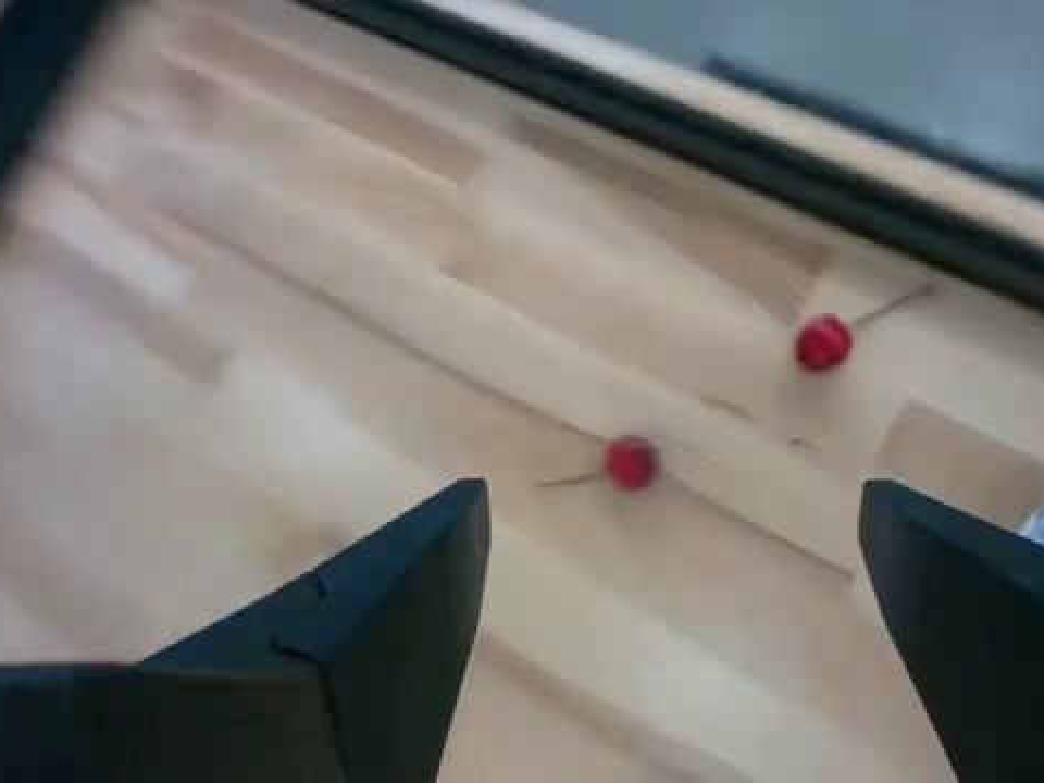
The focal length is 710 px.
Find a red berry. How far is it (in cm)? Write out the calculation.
Pixel: (827, 338)
Endpoints: (797, 343), (851, 343)
Apparent size = 851 - 797 = 54 px
Real size ≈ 2.1 cm
Distance from the camera = focal length × real size / apparent size = 710 × 2.1 / 54 = 27.6 cm
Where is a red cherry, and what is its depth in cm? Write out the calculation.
Pixel: (634, 464)
Endpoints: (631, 436), (631, 490)
Apparent size = 490 - 436 = 54 px
Real size ≈ 2.3 cm
Distance from the camera = focal length × real size / apparent size = 710 × 2.3 / 54 = 30.2 cm
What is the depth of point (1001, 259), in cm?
27.9
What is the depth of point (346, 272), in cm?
36.0
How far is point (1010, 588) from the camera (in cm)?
7.4
